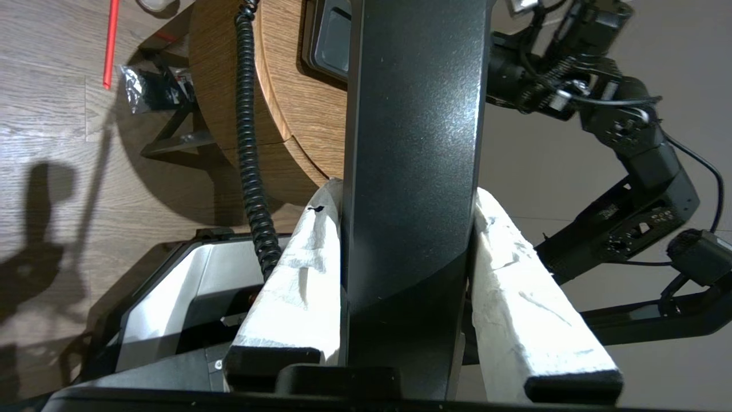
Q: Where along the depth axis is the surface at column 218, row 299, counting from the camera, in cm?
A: 66.1 cm
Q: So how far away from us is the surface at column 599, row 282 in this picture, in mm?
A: 867 mm
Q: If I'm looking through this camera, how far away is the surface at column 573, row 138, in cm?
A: 92.6 cm
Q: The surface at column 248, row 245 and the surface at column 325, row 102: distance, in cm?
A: 38.1 cm
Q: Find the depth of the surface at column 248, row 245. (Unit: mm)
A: 701 mm
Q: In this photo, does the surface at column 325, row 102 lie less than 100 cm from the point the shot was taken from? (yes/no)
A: Yes
